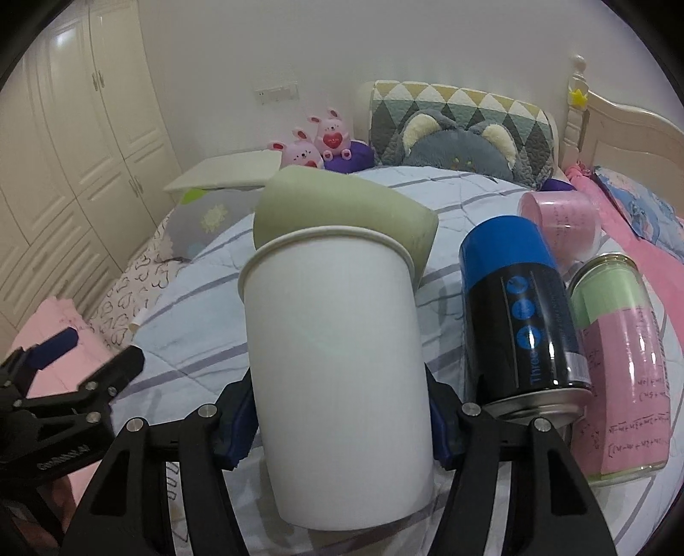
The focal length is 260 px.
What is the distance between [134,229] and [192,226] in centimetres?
87.5

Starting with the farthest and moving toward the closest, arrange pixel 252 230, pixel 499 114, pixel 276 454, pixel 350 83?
pixel 350 83
pixel 499 114
pixel 252 230
pixel 276 454

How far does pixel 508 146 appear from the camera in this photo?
0.577 meters

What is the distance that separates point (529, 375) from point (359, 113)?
979mm

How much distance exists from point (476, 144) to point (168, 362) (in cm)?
82.6

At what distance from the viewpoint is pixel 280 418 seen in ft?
0.226

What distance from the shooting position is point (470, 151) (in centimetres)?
60.4

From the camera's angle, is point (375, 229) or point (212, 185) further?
point (212, 185)

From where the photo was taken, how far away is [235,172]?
1.068 m

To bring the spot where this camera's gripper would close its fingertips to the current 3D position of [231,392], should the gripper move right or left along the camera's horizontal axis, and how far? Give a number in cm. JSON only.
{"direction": "left", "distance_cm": 4.0}

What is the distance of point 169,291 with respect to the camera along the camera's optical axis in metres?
0.207

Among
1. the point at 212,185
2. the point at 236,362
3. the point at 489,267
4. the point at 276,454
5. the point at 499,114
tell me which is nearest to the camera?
the point at 276,454

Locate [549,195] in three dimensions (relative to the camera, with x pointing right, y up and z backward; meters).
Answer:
(0.180, 0.082, -0.159)

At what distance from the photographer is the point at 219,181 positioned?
1023mm

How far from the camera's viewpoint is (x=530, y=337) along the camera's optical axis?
0.277ft

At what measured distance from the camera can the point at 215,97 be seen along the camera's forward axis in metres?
1.027

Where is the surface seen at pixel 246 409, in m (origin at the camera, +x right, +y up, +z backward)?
(-0.032, -0.041, -0.081)

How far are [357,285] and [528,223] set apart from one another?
12.6 cm

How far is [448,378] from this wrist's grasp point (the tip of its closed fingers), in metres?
0.061

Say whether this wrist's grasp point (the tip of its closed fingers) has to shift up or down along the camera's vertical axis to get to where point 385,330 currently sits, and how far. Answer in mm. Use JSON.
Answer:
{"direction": "up", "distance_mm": 26}

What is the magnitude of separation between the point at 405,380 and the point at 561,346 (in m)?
0.071

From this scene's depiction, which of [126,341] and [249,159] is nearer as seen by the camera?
[126,341]

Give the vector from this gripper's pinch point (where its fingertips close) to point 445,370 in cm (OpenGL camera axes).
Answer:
(6.0, -0.7, -0.7)

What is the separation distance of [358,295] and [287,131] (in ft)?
4.352

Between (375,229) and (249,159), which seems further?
(249,159)

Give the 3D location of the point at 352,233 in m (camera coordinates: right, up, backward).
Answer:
(0.005, 0.019, -0.083)

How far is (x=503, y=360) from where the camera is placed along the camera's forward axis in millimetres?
89
